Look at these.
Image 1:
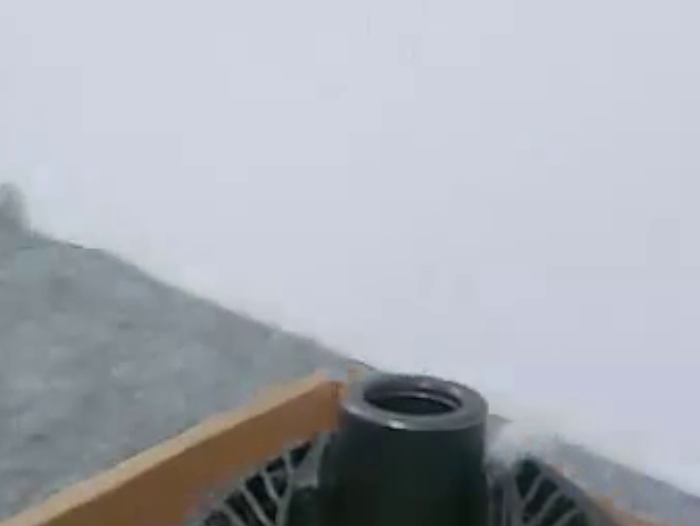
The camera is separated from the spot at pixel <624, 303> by 357 mm.
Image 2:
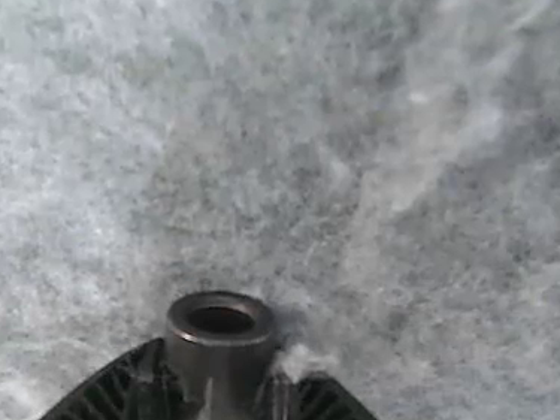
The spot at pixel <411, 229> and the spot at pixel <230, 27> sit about 43 mm from each other.
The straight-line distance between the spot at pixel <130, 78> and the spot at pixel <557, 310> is 81 mm.
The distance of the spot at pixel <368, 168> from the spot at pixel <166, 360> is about 46 mm.
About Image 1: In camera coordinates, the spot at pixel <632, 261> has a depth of 352 mm.
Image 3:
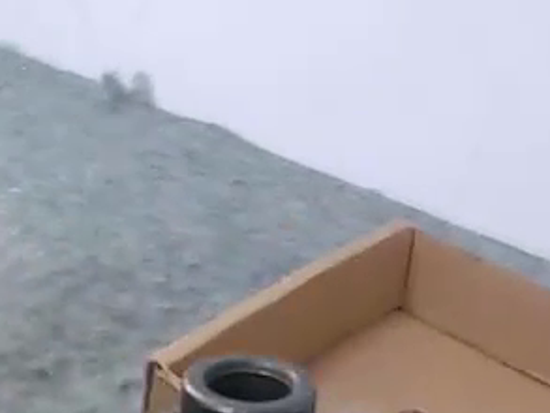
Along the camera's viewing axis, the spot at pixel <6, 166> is 424 mm out.
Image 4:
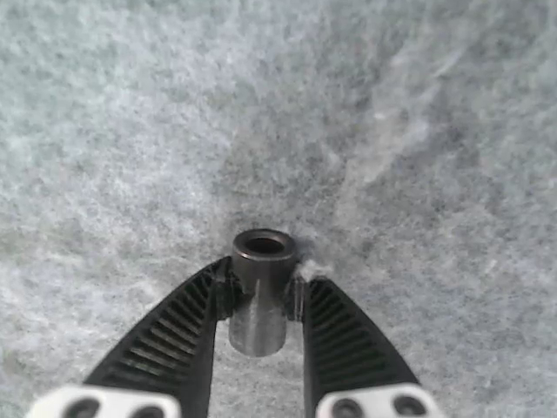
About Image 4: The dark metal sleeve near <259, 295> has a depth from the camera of 109 mm.
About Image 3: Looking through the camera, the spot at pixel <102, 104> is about 515 mm away.
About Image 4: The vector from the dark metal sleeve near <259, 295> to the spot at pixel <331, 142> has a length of 46 mm.
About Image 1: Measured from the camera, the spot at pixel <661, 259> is 347 mm away.
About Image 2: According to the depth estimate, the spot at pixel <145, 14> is 102 mm from the camera.
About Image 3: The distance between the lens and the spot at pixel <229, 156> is 478 mm.
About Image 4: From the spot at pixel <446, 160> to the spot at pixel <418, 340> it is 62 mm.
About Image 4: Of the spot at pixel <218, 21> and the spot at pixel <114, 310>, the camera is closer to the spot at pixel <218, 21>.
